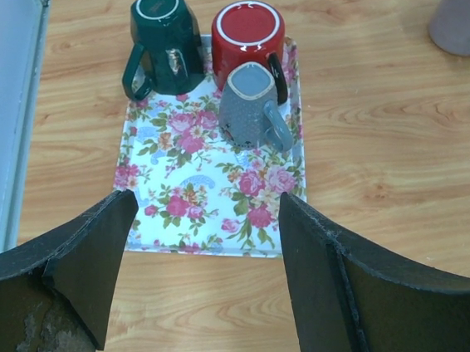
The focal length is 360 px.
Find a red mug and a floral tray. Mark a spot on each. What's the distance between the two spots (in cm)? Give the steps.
Red mug: at (249, 24), depth: about 39.8 cm
Floral tray: at (208, 187), depth: about 41.1 cm
Offset in the image plane: about 18.7 cm
Depth offset = 41.1 - 39.8 = 1.3 cm
Straight-line distance = sqrt(offset in the image plane^2 + depth offset^2) = sqrt(18.7^2 + 1.3^2) = 18.7 cm
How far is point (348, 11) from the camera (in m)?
0.51
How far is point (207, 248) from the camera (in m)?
0.38
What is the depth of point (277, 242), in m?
0.38
